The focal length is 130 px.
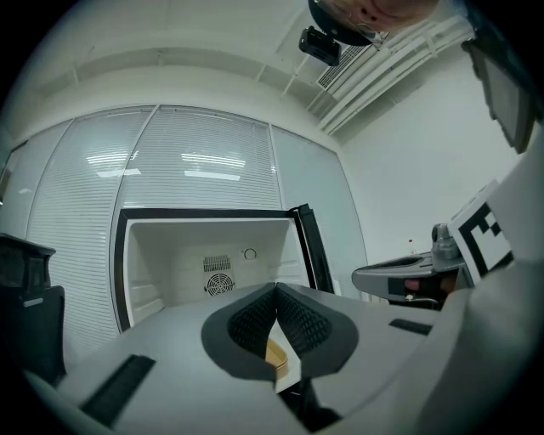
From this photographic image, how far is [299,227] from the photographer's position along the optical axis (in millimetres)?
334

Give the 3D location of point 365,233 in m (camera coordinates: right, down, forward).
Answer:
(1.173, 0.186, 1.408)

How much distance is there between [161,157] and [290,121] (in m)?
1.393

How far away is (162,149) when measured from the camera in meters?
0.654

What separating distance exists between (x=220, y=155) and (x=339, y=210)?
1235 millimetres

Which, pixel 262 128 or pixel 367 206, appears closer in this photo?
pixel 262 128

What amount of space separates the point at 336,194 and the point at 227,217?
1351mm

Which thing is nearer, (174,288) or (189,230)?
(189,230)

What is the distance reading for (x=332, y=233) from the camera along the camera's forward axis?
1.141 meters

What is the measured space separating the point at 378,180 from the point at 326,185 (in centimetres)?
75.0

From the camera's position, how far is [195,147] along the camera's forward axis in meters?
0.765

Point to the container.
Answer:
(276, 353)

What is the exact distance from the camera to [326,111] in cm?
161.2

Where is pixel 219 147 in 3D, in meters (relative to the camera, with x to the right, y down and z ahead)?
(-0.396, -0.534, 0.852)

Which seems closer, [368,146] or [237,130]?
[237,130]

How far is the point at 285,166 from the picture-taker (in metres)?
1.088

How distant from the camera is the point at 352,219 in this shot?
1.355 m

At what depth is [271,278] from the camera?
1.409 feet
